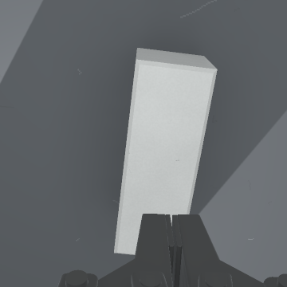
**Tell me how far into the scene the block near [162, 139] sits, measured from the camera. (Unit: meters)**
0.151 m

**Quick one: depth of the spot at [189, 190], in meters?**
0.159 m

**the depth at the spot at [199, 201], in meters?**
0.202 m

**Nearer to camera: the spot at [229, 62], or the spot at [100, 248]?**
The spot at [229, 62]

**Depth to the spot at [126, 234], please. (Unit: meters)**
0.167 m

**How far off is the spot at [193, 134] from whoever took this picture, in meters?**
0.150 m

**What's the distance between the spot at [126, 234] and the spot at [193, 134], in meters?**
0.054 m

